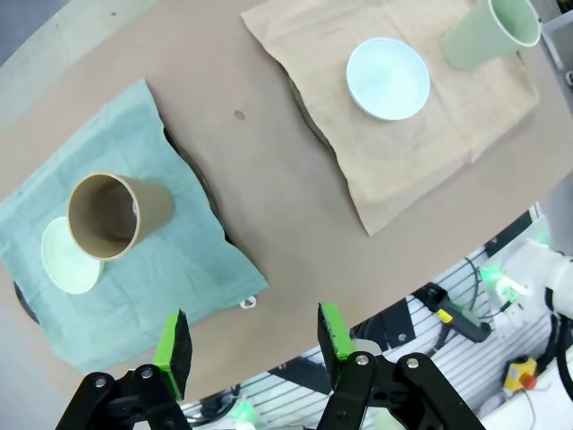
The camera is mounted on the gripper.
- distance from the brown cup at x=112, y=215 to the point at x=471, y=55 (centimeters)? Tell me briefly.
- Roughly 55.7 centimetres.
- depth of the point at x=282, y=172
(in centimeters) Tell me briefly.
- 44.6 centimetres or so.
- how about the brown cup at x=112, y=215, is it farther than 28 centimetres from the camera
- Yes
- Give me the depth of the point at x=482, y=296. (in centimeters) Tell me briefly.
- It's roughly 62.3 centimetres from the lens.
